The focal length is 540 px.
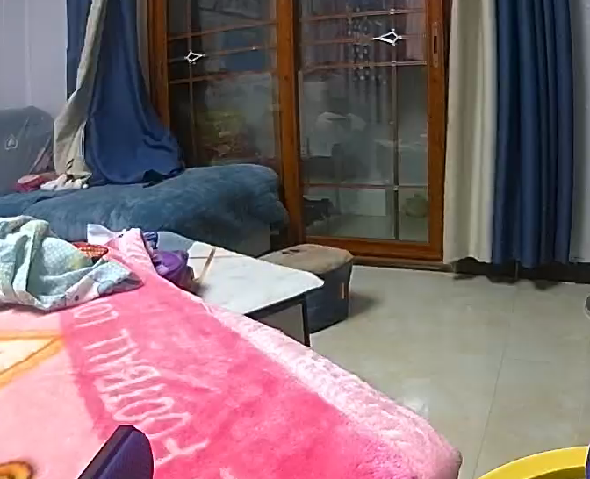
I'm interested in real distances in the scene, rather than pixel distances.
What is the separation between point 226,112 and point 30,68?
1532 mm

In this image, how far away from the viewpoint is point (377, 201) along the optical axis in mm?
2640

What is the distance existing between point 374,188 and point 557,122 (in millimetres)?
993

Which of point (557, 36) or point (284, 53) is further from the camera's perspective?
point (284, 53)

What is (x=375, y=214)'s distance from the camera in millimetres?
2660

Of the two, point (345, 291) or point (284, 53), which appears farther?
point (284, 53)

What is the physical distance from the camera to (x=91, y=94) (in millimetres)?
2601

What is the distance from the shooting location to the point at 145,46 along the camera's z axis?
2782 mm

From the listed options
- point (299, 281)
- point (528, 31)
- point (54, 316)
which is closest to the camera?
point (54, 316)

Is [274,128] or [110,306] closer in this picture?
[110,306]

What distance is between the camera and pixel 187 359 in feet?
1.499

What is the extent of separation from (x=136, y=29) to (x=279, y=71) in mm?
847

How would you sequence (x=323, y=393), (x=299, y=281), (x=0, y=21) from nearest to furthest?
1. (x=323, y=393)
2. (x=299, y=281)
3. (x=0, y=21)

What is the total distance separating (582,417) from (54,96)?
330.1 centimetres

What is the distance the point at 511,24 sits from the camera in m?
1.808

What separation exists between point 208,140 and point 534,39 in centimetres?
179.9

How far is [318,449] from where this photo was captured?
313 millimetres

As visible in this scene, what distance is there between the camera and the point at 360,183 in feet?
8.744

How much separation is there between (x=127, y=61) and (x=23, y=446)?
2685 millimetres

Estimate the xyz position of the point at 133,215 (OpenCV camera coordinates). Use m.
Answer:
(-0.577, -0.092, 1.869)

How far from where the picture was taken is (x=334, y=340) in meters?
1.737

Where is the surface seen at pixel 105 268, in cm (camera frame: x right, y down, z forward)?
(-24.4, 3.3, 66.3)

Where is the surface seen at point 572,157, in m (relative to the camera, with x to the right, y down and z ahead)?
(1.073, -0.342, 1.896)
